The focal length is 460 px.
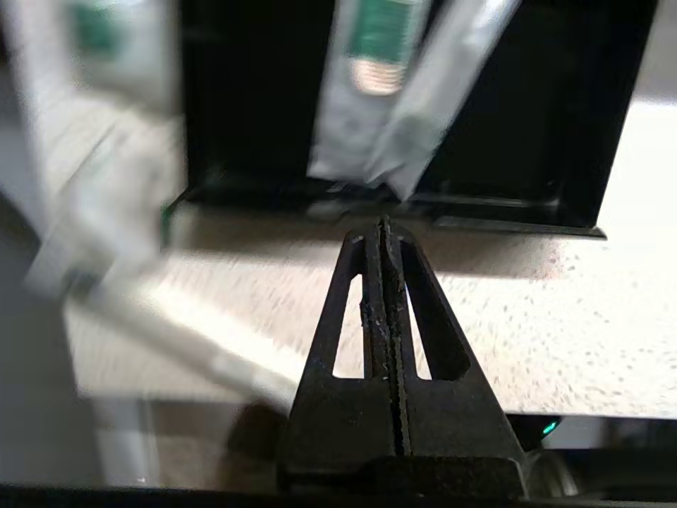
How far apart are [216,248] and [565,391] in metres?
0.246

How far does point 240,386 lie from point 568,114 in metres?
0.258

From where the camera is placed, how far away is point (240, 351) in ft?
0.965

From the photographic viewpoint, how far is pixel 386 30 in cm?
22.4

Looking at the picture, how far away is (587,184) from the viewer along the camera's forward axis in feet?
0.761

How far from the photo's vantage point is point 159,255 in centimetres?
26.1

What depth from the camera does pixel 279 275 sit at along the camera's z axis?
0.286m

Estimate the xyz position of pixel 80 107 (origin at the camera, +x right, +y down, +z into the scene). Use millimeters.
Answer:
(-146, -83, 260)

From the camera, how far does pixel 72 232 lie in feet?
0.906

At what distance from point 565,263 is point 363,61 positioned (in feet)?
0.545

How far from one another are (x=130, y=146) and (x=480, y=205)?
0.646ft

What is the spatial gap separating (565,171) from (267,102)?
6.53 inches

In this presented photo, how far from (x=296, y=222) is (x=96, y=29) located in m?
0.140

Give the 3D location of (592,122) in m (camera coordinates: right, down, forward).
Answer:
(0.129, -0.067, 0.230)

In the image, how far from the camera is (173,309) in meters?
0.292

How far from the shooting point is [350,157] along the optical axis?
0.247m

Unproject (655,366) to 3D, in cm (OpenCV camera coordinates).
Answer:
(20.4, 7.2, 28.8)

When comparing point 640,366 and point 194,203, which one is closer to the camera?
point 194,203

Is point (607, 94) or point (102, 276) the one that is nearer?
point (607, 94)

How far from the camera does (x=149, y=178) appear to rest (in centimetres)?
25.1

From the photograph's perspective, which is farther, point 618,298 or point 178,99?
point 618,298
